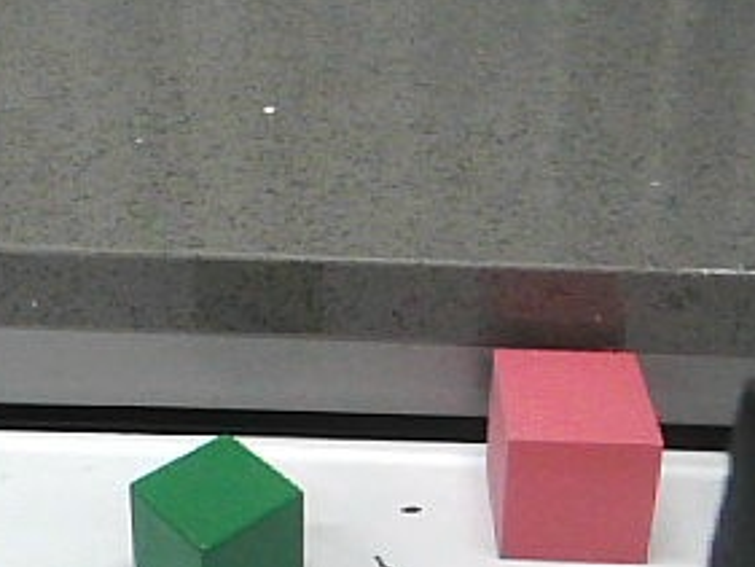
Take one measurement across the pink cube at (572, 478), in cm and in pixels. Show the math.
True span ≈ 8.2 cm
Endpoints: (570, 559), (576, 352)
Span in the image = sqrt((576 - 570)^2 + (559 - 352)^2) = 207 px
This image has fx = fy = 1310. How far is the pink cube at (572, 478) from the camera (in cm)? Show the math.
Depth = focal length * true span / span in the image = 1310 * 8.2 / 207 = 51.9 cm
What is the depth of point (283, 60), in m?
0.757
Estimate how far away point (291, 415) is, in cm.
60.2
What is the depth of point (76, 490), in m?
0.568
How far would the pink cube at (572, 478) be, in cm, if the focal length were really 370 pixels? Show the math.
Depth = focal length * true span / span in the image = 370 * 8.2 / 207 = 14.7 cm
